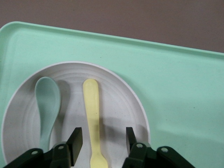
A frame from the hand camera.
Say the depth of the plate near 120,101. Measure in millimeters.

I'd say 194 mm.

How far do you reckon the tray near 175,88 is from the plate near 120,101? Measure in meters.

Close to 0.079 m.

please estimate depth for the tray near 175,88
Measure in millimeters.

The depth is 189 mm.

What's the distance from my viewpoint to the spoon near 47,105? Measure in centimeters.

About 19.0 cm from the camera.

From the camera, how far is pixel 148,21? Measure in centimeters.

I'd estimate 19.7 cm.

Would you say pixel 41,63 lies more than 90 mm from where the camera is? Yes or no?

Yes

